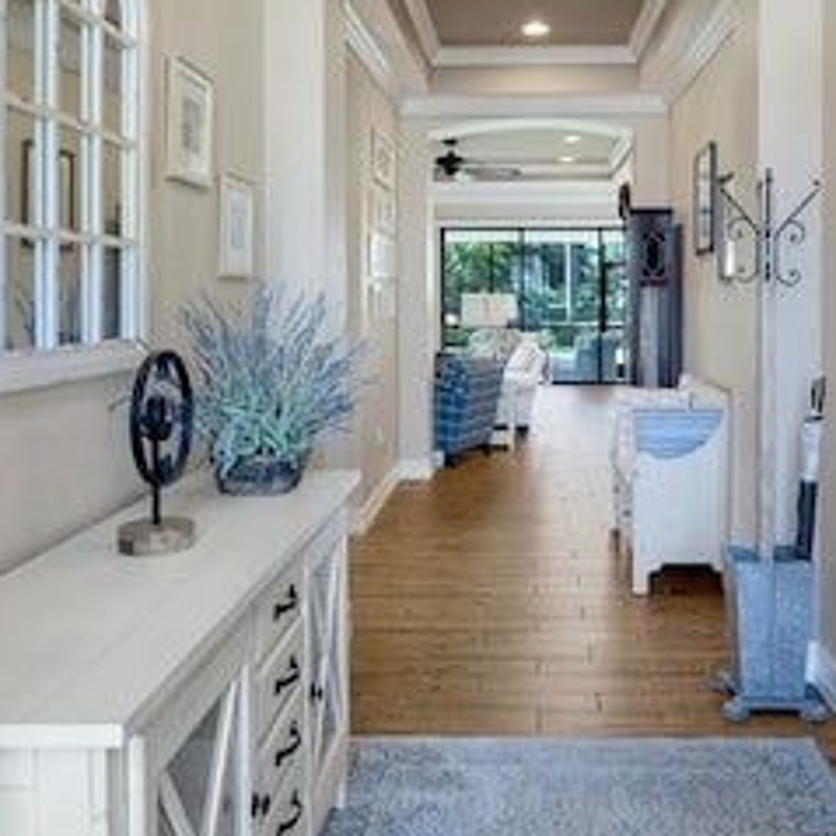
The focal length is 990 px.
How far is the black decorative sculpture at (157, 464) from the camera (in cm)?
190.7
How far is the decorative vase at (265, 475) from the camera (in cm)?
233.4
